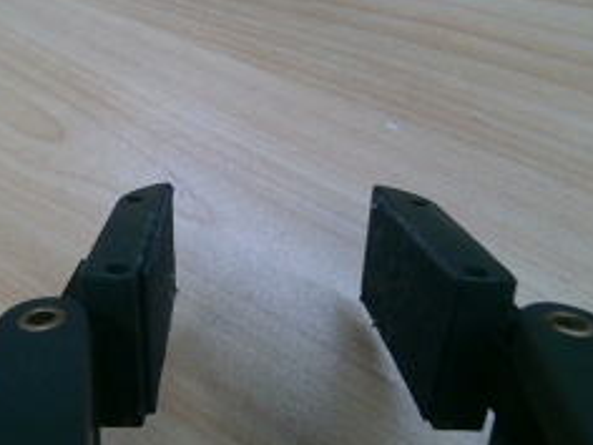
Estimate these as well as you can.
- Compared to pixel (36, 350), how much farther from the lens is pixel (466, 36)? Use meters.
- roughly 0.106 meters
- Pixel (187, 411) is how far from pixel (516, 250)? Use meters.
- roughly 0.079 meters
- Which of these is closer to the viewer: pixel (516, 250) or pixel (187, 411)?
- pixel (187, 411)
- distance from camera to pixel (498, 64)? Use meters.
- roughly 0.160 meters
